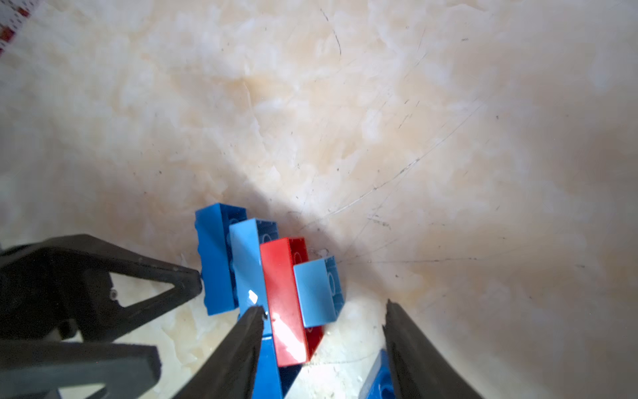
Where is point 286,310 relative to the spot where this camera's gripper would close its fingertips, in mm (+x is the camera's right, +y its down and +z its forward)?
(-20, 10, 32)

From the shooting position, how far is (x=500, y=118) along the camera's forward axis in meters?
0.146

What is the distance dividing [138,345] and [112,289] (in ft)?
0.271

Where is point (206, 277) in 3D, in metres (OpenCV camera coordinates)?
(-0.073, 0.048, 0.143)

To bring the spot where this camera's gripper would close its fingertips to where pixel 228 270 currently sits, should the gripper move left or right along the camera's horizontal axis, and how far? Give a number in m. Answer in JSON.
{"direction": "left", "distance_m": 0.059}

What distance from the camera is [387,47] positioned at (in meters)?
0.173

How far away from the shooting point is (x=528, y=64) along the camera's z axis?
147 mm

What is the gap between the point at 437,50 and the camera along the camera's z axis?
0.535 feet

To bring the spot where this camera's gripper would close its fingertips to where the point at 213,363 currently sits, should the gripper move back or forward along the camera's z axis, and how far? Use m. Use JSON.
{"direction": "back", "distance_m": 0.030}

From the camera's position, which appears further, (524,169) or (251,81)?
(251,81)

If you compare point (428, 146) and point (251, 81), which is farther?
point (251, 81)

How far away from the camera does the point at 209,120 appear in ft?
0.665

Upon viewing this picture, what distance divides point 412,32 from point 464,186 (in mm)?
116

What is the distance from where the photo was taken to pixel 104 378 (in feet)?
0.276

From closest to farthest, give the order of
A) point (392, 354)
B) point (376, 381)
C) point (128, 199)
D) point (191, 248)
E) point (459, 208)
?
1. point (392, 354)
2. point (376, 381)
3. point (459, 208)
4. point (191, 248)
5. point (128, 199)

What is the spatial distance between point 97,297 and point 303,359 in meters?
0.129

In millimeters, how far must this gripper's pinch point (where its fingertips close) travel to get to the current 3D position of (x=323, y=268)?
35

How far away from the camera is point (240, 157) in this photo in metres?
0.189

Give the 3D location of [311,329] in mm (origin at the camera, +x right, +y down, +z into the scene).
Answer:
(-5, 75, 135)

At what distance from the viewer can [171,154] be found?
0.679 feet

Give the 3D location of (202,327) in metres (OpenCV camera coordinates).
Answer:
(-0.091, 0.094, 0.172)

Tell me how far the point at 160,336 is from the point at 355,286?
0.534 ft

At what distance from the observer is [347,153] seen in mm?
167

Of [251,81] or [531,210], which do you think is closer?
[531,210]

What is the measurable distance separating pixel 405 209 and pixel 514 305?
0.255 ft

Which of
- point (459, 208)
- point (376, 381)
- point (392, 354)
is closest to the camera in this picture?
point (392, 354)

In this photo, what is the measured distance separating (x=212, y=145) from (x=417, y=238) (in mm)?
180
